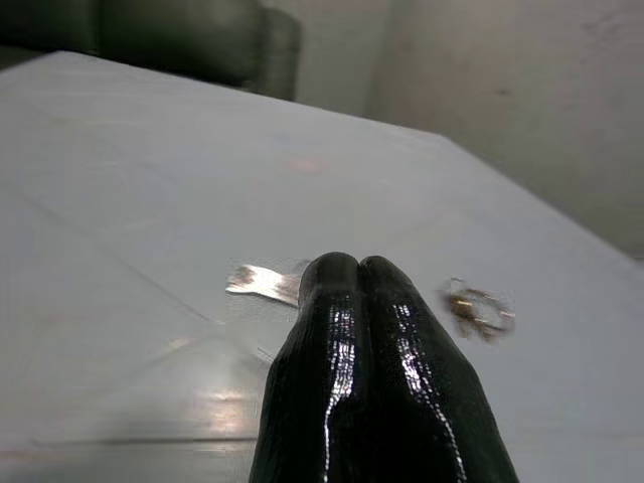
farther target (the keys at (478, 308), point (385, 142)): Point (385, 142)
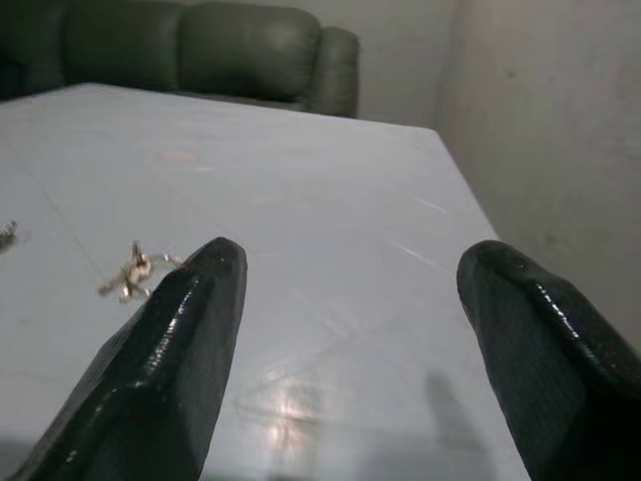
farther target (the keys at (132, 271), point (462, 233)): Point (462, 233)
